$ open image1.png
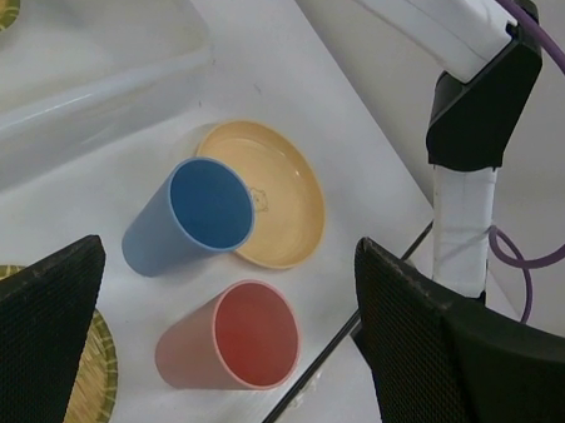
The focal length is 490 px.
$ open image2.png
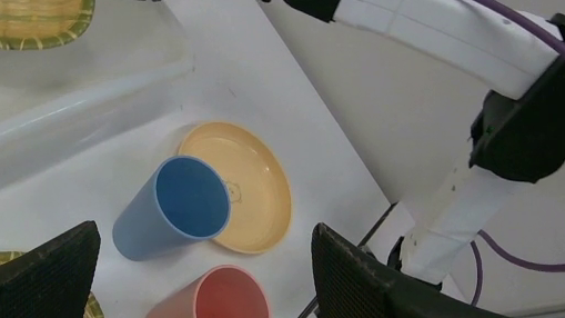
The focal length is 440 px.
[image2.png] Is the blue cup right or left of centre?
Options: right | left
left
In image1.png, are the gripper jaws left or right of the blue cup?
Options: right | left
right
